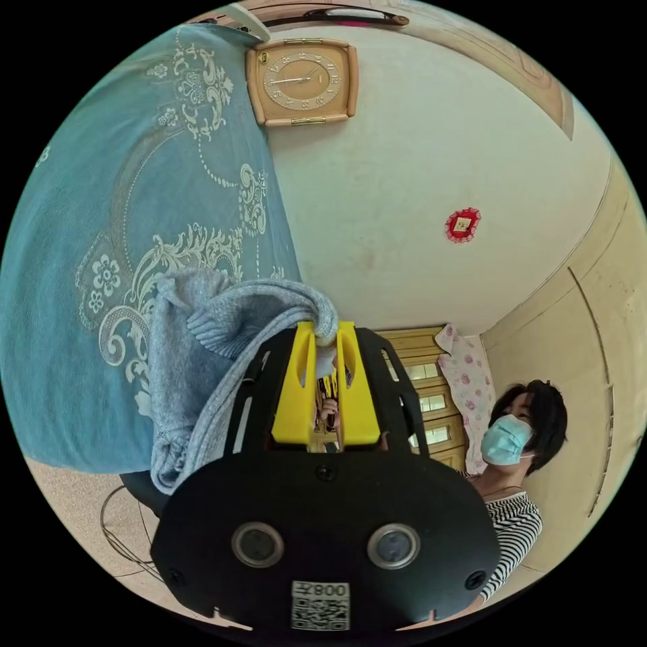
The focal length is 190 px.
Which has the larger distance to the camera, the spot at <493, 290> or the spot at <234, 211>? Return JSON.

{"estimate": "spot at <493, 290>"}

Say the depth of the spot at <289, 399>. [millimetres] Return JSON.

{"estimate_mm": 74}

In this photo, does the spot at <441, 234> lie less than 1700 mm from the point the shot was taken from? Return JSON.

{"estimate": true}

